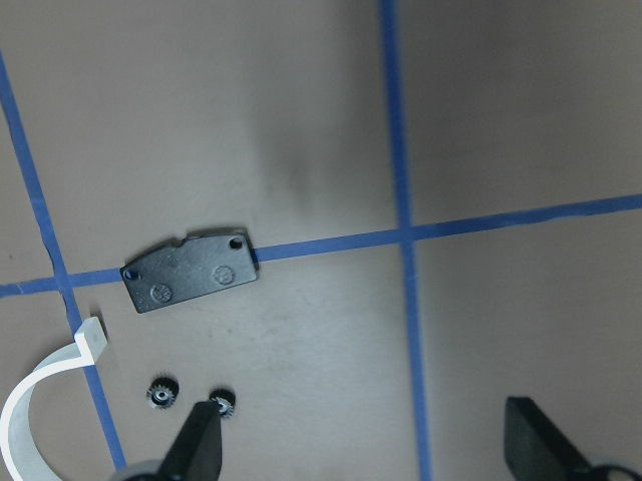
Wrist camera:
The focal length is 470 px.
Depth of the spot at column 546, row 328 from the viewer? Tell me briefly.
344 mm.

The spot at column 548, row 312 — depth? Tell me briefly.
Close to 340 mm.

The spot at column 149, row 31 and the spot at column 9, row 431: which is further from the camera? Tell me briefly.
The spot at column 9, row 431 is more distant.

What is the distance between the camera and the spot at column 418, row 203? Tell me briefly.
317 mm from the camera.

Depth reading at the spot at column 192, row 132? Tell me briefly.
The camera is 303 mm from the spot at column 192, row 132.

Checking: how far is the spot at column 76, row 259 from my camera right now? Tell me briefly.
Roughly 328 mm.

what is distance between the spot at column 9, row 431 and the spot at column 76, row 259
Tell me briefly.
That's roughly 144 mm.

